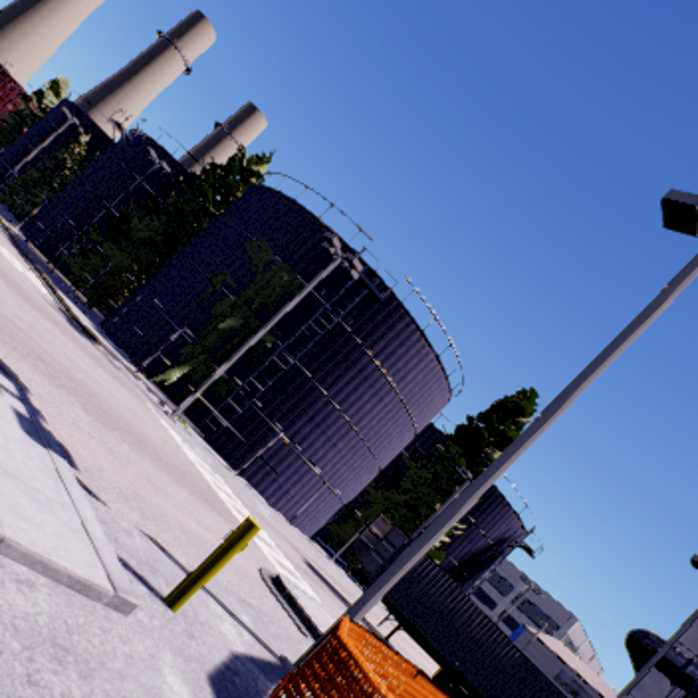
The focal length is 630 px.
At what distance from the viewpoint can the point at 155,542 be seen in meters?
8.52

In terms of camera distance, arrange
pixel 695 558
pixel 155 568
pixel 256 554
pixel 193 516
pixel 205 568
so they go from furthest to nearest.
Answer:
pixel 695 558, pixel 256 554, pixel 193 516, pixel 155 568, pixel 205 568

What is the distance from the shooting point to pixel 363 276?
3133cm

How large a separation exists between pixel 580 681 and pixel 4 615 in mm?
72369

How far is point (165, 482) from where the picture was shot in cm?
1362

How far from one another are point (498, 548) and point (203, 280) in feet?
103

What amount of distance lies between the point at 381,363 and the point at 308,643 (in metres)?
23.0

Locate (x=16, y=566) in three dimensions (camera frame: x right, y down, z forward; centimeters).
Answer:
(-260, 170, 469)

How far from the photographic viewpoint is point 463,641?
2476 cm

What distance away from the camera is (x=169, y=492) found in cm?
1305

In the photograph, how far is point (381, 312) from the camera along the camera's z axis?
33.5 m

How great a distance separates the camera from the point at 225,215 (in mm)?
37689

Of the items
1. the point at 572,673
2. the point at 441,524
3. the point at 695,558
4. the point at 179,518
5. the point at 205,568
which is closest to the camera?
the point at 205,568

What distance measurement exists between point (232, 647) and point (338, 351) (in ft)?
84.1

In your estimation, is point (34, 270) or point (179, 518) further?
point (34, 270)

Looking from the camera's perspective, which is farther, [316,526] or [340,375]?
[316,526]

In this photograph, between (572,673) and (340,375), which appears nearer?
(340,375)

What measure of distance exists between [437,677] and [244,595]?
61.9 ft

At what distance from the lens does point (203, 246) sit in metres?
36.0

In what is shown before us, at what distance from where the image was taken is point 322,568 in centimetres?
2904

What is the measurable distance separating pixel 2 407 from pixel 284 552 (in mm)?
15809

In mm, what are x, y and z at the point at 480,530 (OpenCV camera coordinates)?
(9934, 13988, 47314)

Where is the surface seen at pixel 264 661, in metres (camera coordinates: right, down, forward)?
(-1.15, 4.23, 8.08)
